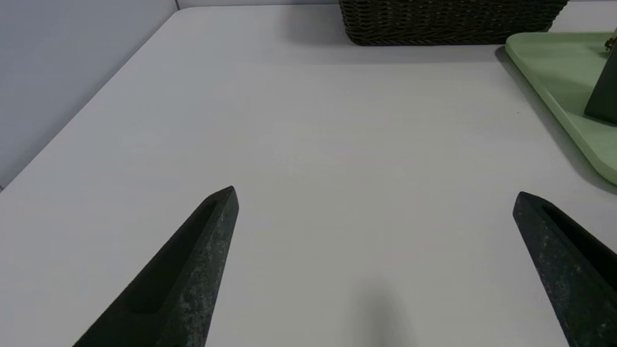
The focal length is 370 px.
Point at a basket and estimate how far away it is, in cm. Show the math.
Location: (384, 22)
Edges: (344, 22), (551, 22)
Size in pixels = 551 − 344 = 207 px
True size ≈ 23.4 cm
Distance = focal length × true size / size in pixels = 370 × 23.4 / 207 = 41.8 cm
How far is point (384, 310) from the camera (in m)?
0.194
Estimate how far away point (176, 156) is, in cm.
29.3
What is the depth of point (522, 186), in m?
0.259
